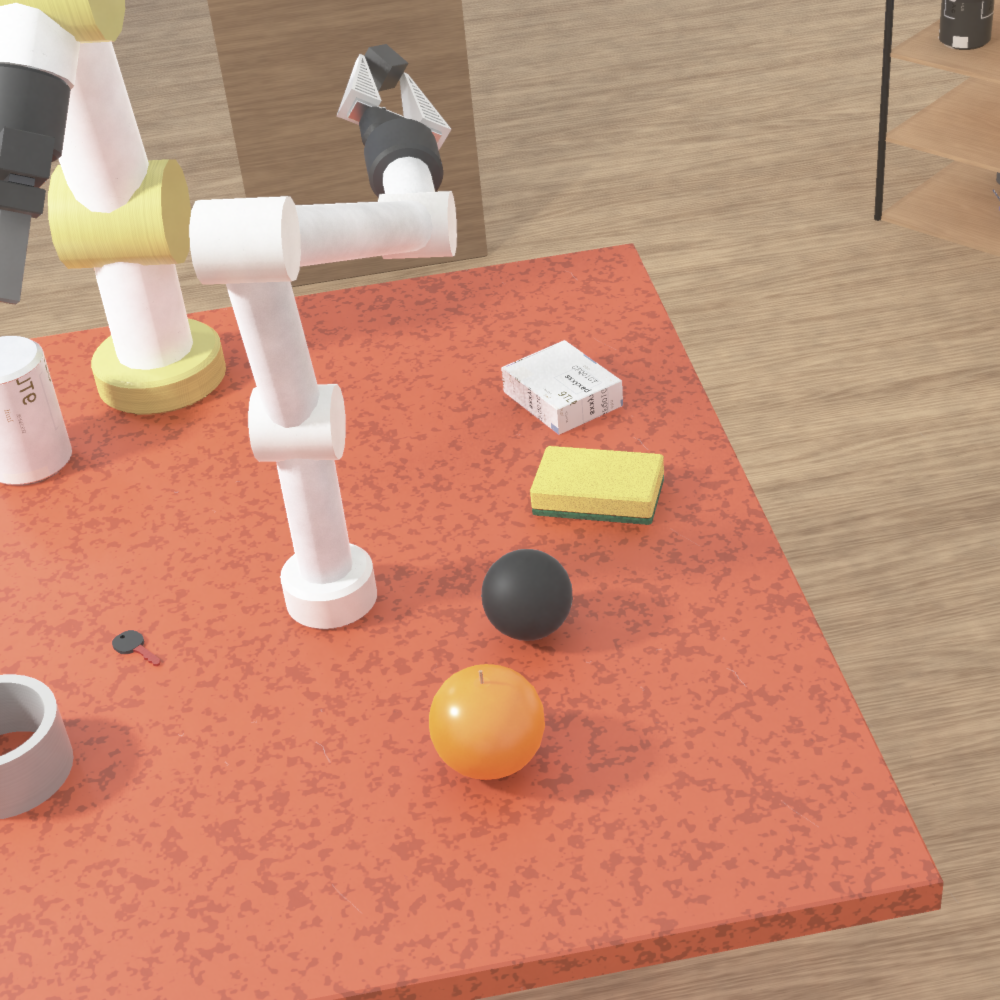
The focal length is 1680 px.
Query: So how far away from us is the ball located at column 527, row 594 in this picture?
Result: I'd estimate 119 cm.
Query: Tell me the distance from the camera to the sponge located at column 598, row 485.
Result: Depth: 134 cm.
Query: distance from camera to the key located at column 132, row 645?
Result: It's 126 cm away.
Query: From the camera, how far is the box located at column 562, row 387?
Result: 145 cm or so.
Query: The spot at column 545, row 453 is it farther from camera than the spot at column 22, row 793?
Result: yes
Query: Find the distance between the spot at column 176, row 131 and the camera.
Result: Its depth is about 348 cm.
